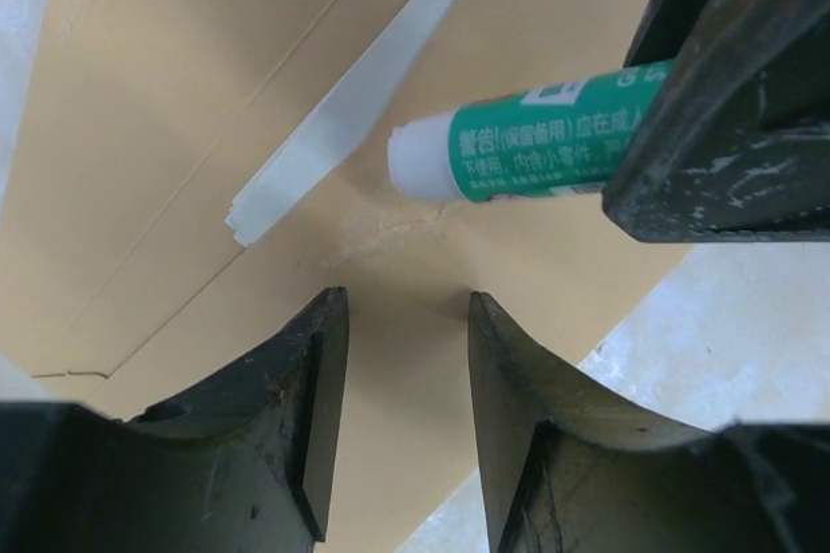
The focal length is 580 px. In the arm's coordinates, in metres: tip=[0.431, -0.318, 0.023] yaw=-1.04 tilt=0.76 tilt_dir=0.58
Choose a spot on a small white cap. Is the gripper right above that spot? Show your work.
Small white cap: pixel (423, 178)
Where the gripper would land: (404, 302)
Error right in the image: about 0.005 m
Error up in the image: about 0.033 m
Image right, in the arm's axes = (cos(yaw), sin(yaw)) = (cos(-1.04), sin(-1.04)) = (0.506, -0.862)
Image up, in the arm's axes = (-sin(yaw), cos(yaw)) = (0.862, 0.506)
Move = error right * image right + error up * image up = 0.005 * (0.506, -0.862) + 0.033 * (0.862, 0.506) = (0.031, 0.012) m
Goal = tip + move = (0.431, -0.318) + (0.031, 0.012) = (0.462, -0.306) m
Length of the move = sqrt(0.031^2 + 0.012^2) = 0.033 m
Lined up (within 0.02 m)? 0.033 >= 0.02, so no
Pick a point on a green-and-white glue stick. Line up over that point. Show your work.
Green-and-white glue stick: pixel (533, 143)
Where the gripper would land: (404, 302)
Error right in the image: about 0.024 m
Error up in the image: about 0.039 m
Image right, in the arm's axes = (cos(yaw), sin(yaw)) = (cos(-1.04), sin(-1.04)) = (0.506, -0.862)
Image up, in the arm's axes = (-sin(yaw), cos(yaw)) = (0.862, 0.506)
Move = error right * image right + error up * image up = 0.024 * (0.506, -0.862) + 0.039 * (0.862, 0.506) = (0.046, -0.001) m
Goal = tip + move = (0.431, -0.318) + (0.046, -0.001) = (0.477, -0.319) m
Length of the move = sqrt(0.046^2 + (-0.001)^2) = 0.046 m
Lined up before the move (within 0.02 m)? 0.046 >= 0.02, so no
